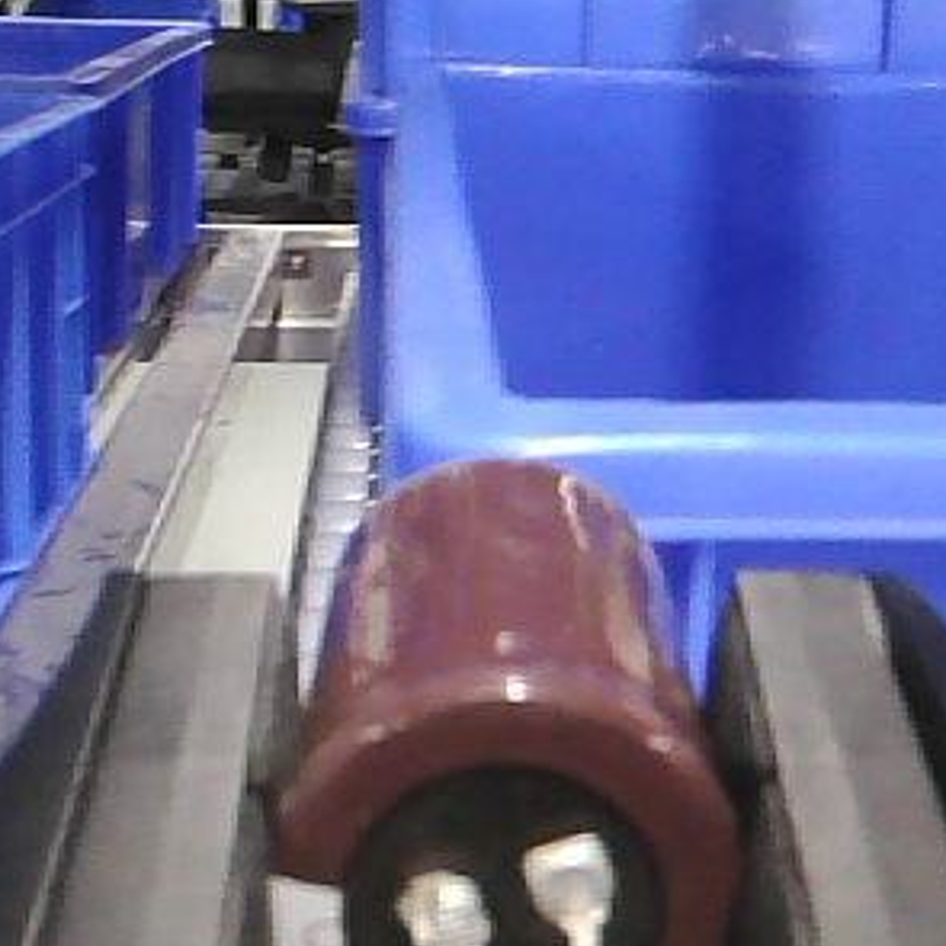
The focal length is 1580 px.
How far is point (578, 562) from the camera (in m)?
0.109
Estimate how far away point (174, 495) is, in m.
0.625
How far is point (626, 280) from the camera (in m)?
0.691
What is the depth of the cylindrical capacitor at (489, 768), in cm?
9.4
